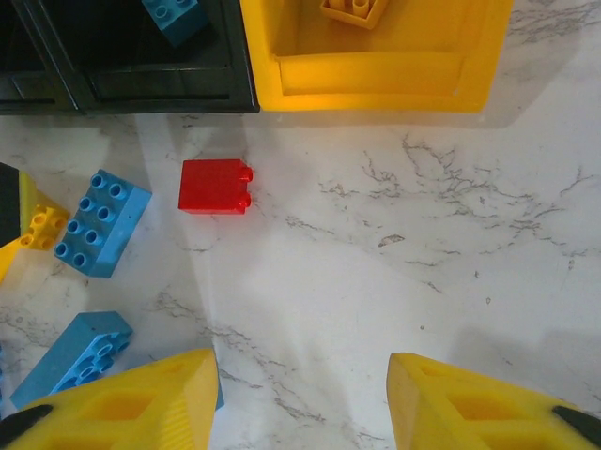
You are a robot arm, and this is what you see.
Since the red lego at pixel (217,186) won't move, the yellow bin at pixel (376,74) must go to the left in the image to meet it.
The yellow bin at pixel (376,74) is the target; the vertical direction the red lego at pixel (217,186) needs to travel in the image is up.
